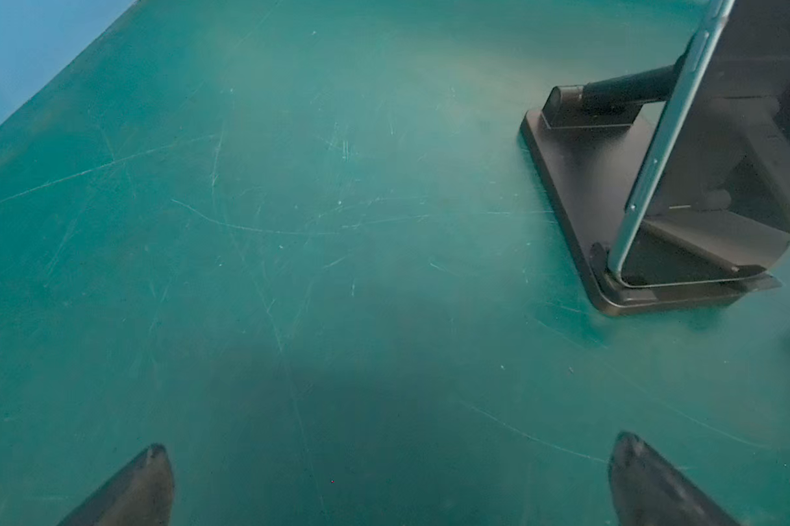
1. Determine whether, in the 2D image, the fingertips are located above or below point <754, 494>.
The fingertips appear above point <754, 494> in the 2D image.
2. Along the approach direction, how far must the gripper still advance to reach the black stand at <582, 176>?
13.7 cm along the approach axis.
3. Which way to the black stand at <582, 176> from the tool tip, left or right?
The black stand at <582, 176>? right.
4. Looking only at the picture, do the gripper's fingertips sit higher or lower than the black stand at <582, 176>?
In the picture, the gripper's fingertips appear lower than the black stand at <582, 176>.
